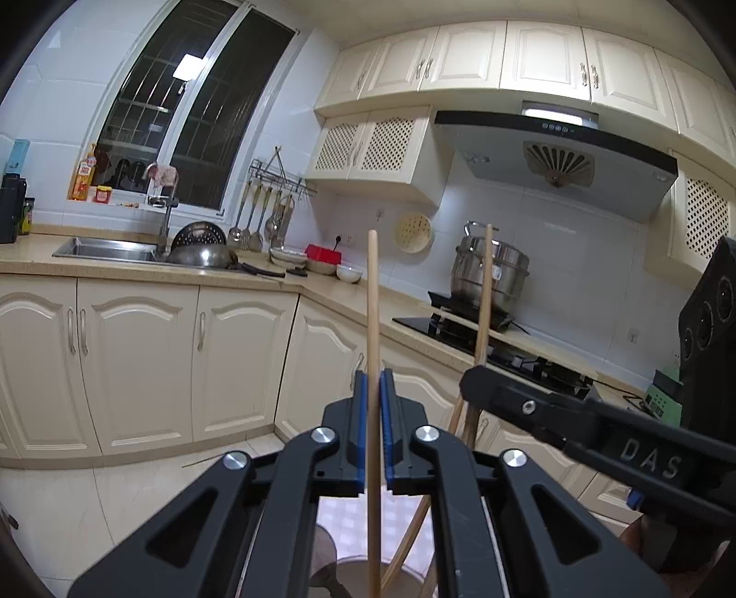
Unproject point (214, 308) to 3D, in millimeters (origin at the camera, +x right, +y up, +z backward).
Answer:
(-525, -2, -851)

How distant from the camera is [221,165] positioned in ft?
4.023

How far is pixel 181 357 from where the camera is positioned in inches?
31.15

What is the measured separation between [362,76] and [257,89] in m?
0.592

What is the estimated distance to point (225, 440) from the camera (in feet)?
3.423

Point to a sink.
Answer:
(106, 248)

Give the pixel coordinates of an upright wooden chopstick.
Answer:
(372, 313)

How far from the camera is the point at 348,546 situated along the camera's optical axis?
21.0 centimetres

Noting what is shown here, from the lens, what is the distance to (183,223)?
44.77 inches

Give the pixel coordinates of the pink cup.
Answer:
[354,571]

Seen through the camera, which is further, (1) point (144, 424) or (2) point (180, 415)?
(2) point (180, 415)

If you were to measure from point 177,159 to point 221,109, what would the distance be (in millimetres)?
356

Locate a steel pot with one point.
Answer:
(492,272)

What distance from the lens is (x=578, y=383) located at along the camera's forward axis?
29.20 inches

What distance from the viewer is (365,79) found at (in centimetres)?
114.3

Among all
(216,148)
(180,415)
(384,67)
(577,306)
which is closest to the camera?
(180,415)

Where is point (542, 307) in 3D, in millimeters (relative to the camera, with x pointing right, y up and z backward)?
(757, 5, -1088)

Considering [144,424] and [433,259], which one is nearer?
[144,424]

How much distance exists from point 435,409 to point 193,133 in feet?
5.314

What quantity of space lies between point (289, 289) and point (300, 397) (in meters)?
0.457

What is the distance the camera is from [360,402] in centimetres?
10.0
